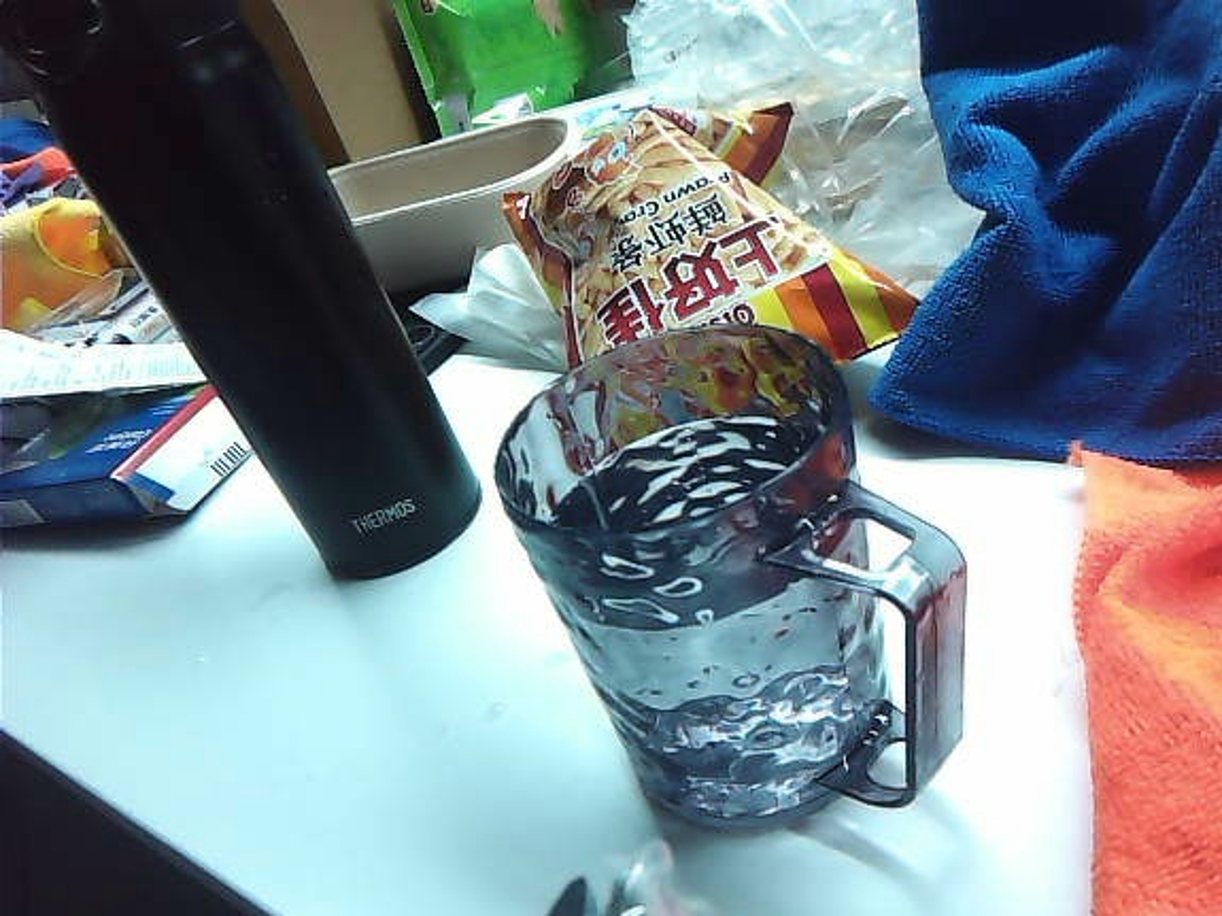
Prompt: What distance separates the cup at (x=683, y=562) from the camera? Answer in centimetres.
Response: 17.8

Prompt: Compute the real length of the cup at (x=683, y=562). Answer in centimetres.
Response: 12.0

